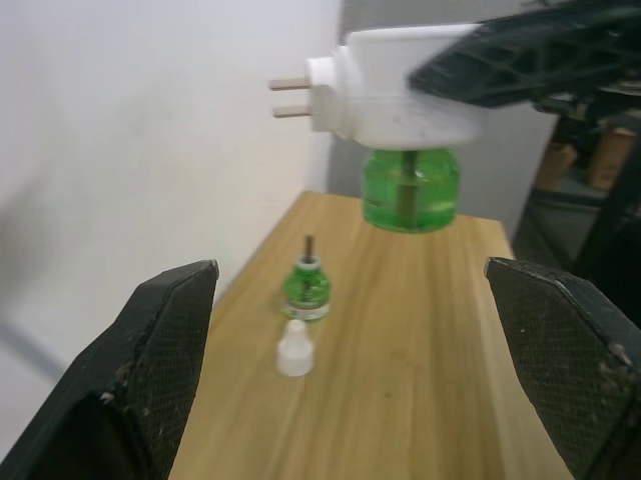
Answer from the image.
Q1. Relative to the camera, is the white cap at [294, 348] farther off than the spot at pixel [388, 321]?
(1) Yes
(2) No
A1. 2

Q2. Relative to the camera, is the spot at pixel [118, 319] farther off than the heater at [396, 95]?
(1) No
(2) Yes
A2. 1

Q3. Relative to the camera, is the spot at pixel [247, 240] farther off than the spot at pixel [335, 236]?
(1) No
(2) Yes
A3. 1

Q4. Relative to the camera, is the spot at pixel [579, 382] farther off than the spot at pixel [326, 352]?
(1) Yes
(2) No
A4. 2

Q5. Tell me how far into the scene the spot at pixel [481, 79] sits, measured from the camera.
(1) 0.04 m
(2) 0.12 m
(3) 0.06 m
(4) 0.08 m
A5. 2

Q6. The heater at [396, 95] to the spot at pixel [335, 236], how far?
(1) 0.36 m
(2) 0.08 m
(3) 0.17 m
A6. 1

